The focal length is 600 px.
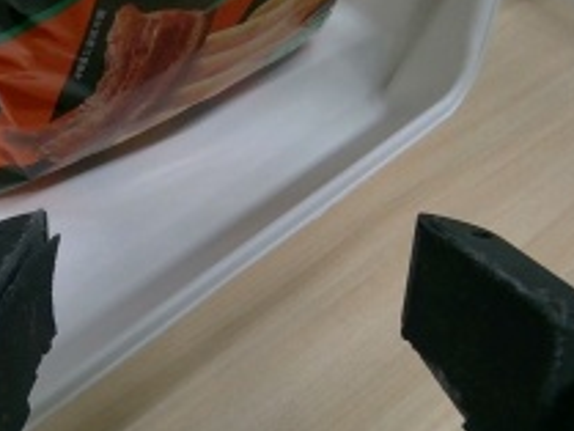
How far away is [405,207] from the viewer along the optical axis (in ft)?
0.74

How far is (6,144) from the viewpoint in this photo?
0.16 m

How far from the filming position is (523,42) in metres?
0.28

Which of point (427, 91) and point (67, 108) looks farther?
point (427, 91)

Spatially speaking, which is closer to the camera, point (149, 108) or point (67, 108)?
point (67, 108)

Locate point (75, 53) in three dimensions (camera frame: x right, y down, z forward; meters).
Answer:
(-0.053, -0.041, 0.144)

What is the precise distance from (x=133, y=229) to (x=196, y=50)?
2.54 inches

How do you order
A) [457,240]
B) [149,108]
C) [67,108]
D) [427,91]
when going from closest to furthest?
[457,240] → [67,108] → [149,108] → [427,91]

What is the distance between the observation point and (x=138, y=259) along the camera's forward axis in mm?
194

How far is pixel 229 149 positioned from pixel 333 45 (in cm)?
7.3

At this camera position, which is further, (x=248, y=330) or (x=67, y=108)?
(x=248, y=330)

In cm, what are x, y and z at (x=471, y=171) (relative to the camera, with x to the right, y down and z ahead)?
(6.7, -1.7, 24.0)

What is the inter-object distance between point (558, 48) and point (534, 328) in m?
0.24

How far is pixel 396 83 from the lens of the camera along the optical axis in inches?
9.47

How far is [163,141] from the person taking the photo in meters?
0.22

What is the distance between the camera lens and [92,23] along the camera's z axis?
0.457 ft

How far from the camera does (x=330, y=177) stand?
0.21 m

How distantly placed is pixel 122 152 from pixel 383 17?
0.416 ft

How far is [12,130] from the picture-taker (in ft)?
0.52

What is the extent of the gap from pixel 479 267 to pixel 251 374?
4.30 inches

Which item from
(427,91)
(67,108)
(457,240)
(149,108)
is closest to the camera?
(457,240)

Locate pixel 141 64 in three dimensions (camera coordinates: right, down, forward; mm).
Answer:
(-41, -42, 162)

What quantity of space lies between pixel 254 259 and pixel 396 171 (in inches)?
2.84
